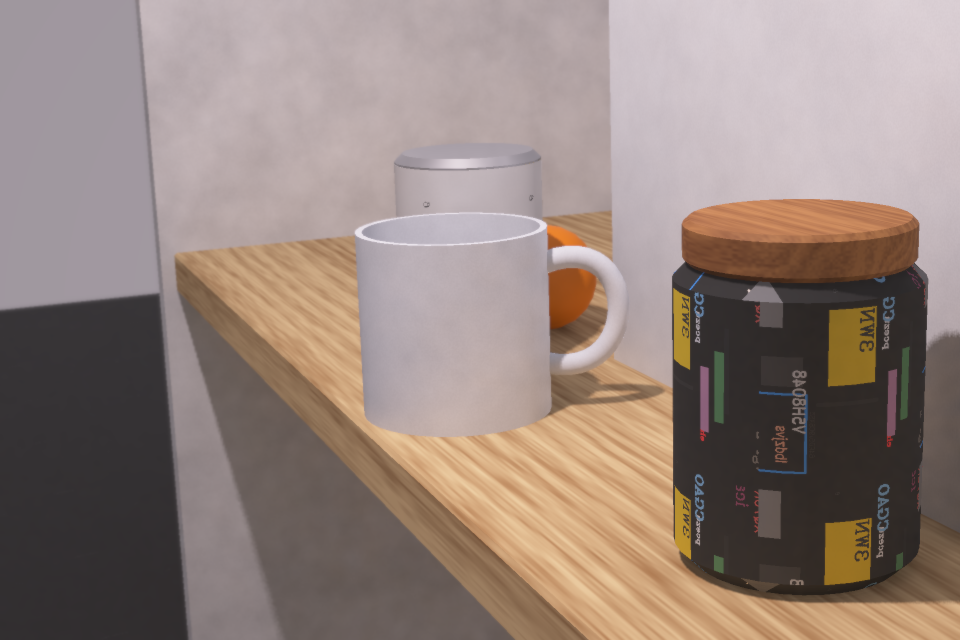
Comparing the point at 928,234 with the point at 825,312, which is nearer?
the point at 825,312

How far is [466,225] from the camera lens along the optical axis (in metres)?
0.736

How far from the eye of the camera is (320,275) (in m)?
1.035

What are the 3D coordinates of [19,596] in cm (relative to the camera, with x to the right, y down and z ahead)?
(-78.5, 47.1, 261.7)

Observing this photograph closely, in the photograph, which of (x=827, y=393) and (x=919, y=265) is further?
(x=919, y=265)

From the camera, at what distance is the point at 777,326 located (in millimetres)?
470

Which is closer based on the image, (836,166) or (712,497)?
(712,497)

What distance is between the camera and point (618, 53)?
74.9cm

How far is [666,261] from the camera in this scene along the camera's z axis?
72.7 cm

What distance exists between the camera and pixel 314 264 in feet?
3.525

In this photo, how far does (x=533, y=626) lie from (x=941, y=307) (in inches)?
7.11

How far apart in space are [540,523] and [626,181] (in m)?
0.244

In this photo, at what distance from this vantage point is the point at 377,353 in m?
0.681

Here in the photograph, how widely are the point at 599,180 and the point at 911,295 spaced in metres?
0.779

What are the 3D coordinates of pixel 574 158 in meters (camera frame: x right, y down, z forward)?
(0.076, -0.130, 1.238)

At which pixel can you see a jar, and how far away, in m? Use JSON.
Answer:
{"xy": [799, 393], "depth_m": 0.473}

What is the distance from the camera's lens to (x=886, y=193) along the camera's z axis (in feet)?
1.837

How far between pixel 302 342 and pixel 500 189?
172 mm
